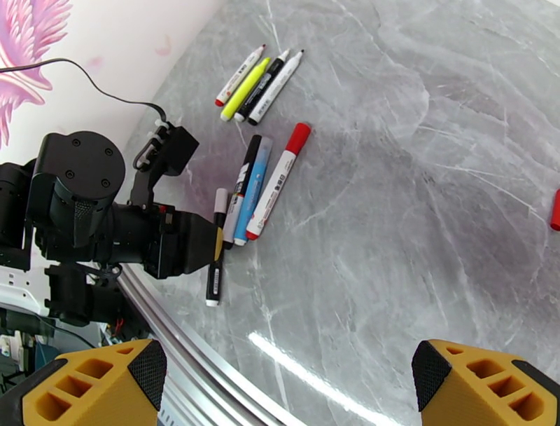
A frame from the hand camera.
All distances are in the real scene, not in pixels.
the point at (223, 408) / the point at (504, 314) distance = 320 millimeters
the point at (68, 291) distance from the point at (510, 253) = 525 millimeters
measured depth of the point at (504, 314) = 193 millimeters
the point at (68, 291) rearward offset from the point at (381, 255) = 47 millimeters
